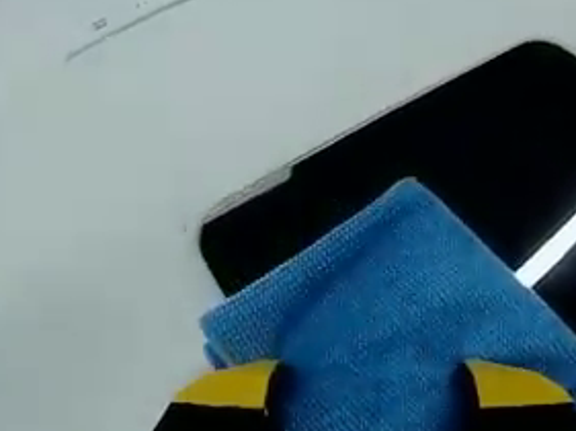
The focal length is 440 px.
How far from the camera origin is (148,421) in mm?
141

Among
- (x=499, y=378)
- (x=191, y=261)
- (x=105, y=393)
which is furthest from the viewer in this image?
(x=191, y=261)

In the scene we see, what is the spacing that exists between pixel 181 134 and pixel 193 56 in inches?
2.79

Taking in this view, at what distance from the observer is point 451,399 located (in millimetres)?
106

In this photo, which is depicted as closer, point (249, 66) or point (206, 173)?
point (206, 173)

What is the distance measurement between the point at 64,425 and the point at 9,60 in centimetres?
32.9

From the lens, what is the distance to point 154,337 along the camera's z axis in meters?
0.159

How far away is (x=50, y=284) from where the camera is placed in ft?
0.592

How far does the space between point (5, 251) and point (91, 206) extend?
60 millimetres

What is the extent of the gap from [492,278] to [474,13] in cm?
20.3

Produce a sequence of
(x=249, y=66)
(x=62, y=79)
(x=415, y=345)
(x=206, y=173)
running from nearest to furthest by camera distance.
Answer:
(x=415, y=345)
(x=206, y=173)
(x=249, y=66)
(x=62, y=79)

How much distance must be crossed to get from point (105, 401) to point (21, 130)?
198 mm

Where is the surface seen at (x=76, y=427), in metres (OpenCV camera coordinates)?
(-0.086, 0.084, 0.142)

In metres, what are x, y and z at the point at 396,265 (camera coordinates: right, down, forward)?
(0.033, 0.016, 0.131)

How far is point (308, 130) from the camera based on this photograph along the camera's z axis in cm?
20.5

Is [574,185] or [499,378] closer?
[499,378]

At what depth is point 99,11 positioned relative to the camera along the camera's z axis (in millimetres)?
334

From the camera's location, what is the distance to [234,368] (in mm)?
111

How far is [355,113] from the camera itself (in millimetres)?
206

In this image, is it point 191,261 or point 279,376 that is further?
point 191,261

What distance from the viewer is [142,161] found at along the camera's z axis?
213 millimetres

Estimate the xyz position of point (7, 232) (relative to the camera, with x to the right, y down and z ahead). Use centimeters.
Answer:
(-15.6, 1.3, 20.3)
